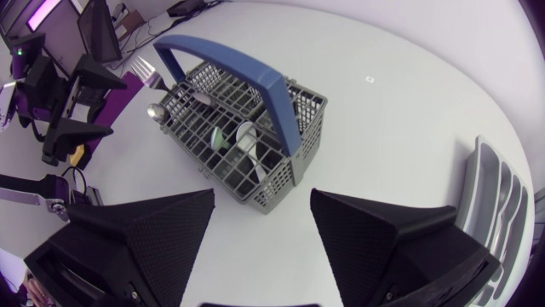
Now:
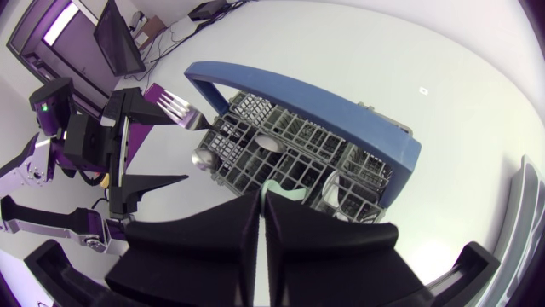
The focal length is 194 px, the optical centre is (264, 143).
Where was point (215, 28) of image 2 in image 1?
[189, 24]
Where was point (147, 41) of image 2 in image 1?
[125, 34]
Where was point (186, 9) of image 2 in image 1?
[166, 6]
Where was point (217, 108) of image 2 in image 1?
[176, 77]
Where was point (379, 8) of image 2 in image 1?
[341, 11]
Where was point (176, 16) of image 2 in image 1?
[155, 12]
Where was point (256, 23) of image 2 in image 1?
[226, 21]
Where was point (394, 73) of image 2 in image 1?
[342, 65]
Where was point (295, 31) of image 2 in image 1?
[259, 29]
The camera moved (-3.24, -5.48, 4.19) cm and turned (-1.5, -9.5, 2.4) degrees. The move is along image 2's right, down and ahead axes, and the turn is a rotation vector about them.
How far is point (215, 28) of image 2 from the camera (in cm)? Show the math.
In image 1: (189, 24)
Lens distortion: too large to triangulate
Estimated depth ~ 69.2 cm
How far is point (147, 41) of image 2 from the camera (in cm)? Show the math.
In image 1: (125, 34)
Lens distortion: too large to triangulate
Estimated depth ~ 157.5 cm
